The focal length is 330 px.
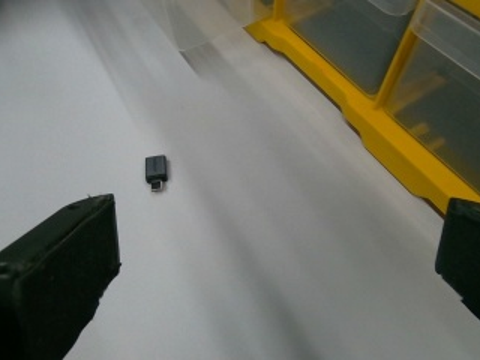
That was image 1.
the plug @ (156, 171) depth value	0.224 m
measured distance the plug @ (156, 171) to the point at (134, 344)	0.106 m
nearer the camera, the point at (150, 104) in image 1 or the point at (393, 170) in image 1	the point at (393, 170) in image 1
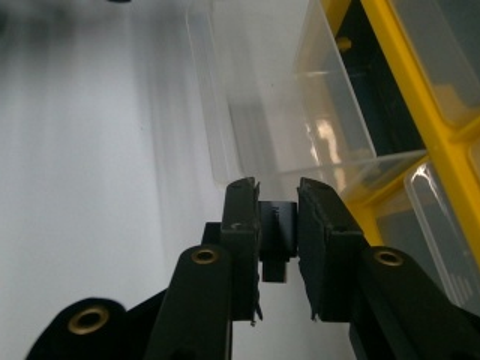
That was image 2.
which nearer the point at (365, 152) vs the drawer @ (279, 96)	the point at (365, 152)
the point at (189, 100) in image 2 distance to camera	0.282 m
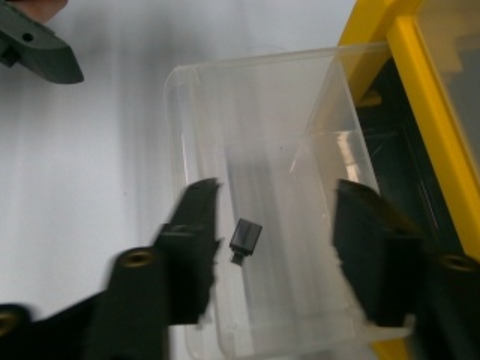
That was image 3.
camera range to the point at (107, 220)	0.223 m
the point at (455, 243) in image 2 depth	0.141 m
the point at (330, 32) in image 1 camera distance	0.233 m
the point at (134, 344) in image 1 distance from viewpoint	0.178 m
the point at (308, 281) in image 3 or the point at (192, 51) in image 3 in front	the point at (308, 281) in image 3
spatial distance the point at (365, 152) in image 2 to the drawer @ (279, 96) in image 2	0.140 m
